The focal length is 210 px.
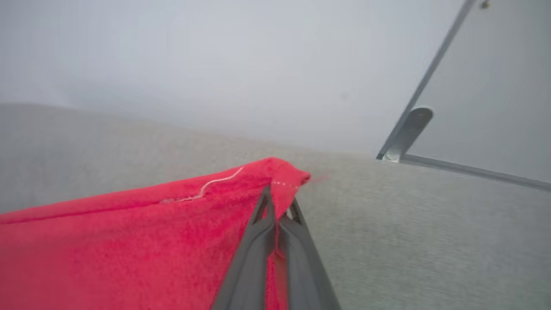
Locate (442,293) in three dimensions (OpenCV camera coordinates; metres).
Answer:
(0.145, 0.119, 0.177)

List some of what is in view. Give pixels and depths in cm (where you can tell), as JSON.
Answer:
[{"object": "garment", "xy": [129, 241], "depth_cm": 19.2}, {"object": "bracket", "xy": [404, 133]}]

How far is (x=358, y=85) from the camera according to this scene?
0.335 meters

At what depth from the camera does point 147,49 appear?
13.93 inches

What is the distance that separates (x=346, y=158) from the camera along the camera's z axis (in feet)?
0.857

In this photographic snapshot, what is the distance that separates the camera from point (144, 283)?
174 mm

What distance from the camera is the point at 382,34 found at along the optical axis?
0.268 meters

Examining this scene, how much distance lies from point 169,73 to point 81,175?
0.221 m

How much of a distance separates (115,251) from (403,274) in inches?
10.18

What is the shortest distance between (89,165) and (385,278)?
1.201ft

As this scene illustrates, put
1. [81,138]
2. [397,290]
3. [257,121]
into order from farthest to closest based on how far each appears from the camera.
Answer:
[257,121] > [81,138] > [397,290]

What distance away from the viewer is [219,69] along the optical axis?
0.360m

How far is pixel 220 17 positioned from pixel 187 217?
0.264 metres

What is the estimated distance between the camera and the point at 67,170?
271 mm

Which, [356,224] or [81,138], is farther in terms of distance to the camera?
[81,138]

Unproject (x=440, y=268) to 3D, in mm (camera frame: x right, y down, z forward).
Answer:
(150, 103, 187)

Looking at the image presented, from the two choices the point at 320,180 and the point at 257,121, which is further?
the point at 257,121

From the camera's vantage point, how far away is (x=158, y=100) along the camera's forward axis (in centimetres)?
45.4
